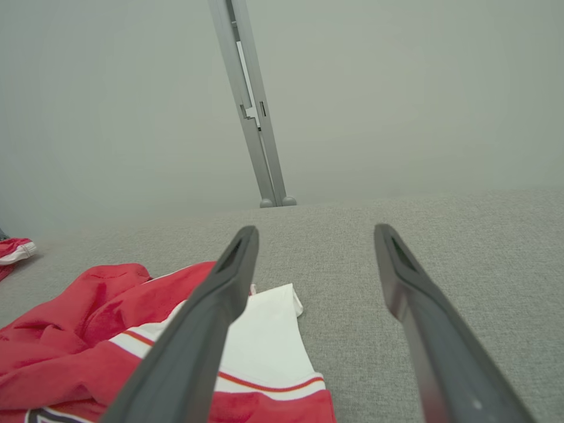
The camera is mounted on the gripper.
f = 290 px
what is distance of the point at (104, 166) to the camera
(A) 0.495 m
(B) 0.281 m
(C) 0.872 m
(C)

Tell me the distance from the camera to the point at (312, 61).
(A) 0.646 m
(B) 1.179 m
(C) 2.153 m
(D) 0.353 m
(A)

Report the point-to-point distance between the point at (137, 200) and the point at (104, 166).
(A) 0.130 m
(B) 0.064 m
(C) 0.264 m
(A)

